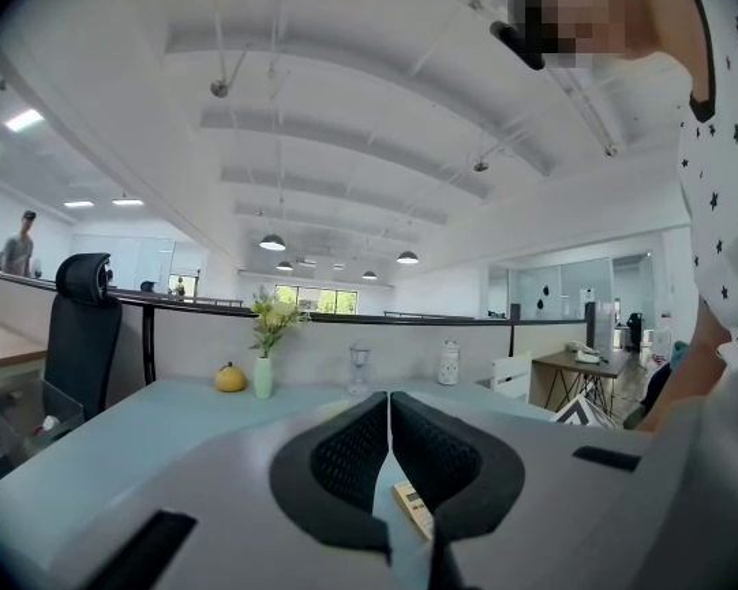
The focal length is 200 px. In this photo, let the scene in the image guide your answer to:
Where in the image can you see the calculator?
(412, 508)

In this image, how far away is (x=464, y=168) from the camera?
10.291 feet

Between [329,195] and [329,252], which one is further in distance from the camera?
[329,252]

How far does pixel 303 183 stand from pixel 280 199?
0.675 m

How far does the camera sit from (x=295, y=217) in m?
5.180

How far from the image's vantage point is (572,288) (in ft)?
11.414

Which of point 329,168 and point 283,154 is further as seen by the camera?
point 329,168

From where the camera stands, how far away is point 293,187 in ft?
13.381

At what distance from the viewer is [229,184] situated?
12.296ft

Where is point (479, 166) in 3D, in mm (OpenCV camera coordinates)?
(1357, -1612, 2104)

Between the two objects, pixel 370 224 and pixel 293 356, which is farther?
pixel 370 224

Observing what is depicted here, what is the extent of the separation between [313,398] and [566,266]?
5793mm

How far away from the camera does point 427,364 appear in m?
0.898

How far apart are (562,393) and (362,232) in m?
5.438

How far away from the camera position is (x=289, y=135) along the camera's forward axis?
264.7 cm

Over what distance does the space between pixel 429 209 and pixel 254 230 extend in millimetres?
5038

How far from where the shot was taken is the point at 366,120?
8.350 ft

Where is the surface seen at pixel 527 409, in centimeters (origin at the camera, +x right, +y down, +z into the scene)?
(49.8, 37.2, 50.1)
